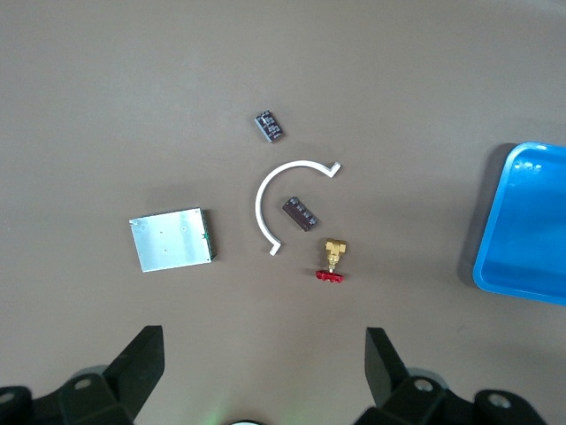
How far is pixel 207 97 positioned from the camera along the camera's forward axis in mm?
591

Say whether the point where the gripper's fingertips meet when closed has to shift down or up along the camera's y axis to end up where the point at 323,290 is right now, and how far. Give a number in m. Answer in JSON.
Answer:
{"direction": "down", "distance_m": 0.078}

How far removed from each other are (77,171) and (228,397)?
0.53 metres

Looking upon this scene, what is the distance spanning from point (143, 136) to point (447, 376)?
73.4cm

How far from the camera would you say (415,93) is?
1.891ft

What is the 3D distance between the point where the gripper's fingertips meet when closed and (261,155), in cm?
47.4

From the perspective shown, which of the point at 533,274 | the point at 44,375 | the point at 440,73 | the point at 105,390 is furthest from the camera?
the point at 44,375

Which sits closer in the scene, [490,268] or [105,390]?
[105,390]

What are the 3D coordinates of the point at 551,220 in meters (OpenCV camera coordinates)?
(0.473, 0.008, 0.604)

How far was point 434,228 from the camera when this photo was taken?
2.025 feet

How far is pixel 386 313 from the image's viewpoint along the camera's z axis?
0.65 meters

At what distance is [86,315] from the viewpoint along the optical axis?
67.5 cm

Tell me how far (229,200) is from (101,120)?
0.27 m

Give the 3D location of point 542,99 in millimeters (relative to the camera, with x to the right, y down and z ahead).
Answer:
(431, -196, 571)

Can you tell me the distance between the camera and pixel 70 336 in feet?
2.25

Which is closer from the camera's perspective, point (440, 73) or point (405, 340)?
point (440, 73)

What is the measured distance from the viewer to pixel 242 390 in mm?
692

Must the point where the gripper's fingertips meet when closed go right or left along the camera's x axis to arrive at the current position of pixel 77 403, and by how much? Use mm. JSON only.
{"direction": "left", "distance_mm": 48}

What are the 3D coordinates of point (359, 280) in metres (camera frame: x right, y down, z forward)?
(0.138, 0.119, 0.640)

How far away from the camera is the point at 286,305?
65.5 cm

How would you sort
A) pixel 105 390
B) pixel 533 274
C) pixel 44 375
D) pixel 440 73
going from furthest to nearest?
pixel 44 375
pixel 533 274
pixel 440 73
pixel 105 390

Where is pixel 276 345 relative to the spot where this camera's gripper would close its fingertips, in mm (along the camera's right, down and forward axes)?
(-8, 192, 507)

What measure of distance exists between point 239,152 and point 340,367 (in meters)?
0.46

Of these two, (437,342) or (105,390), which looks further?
(437,342)

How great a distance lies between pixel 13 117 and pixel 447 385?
959 mm

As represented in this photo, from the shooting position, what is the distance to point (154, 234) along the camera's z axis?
1.983 ft

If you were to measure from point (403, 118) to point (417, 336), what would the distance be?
0.41 m
